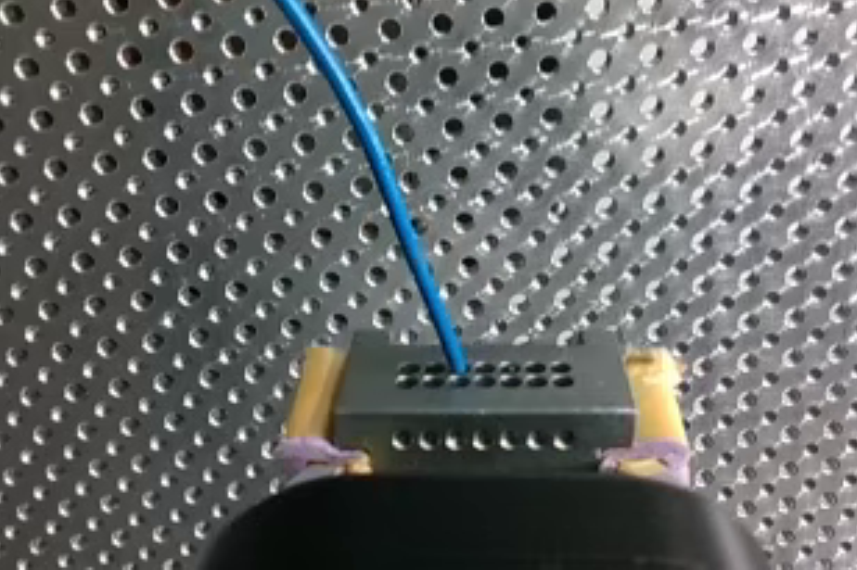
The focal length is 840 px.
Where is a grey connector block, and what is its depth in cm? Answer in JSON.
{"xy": [482, 421], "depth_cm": 11.2}
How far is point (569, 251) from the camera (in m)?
0.36
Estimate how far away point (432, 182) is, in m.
0.34
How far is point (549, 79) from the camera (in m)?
0.33
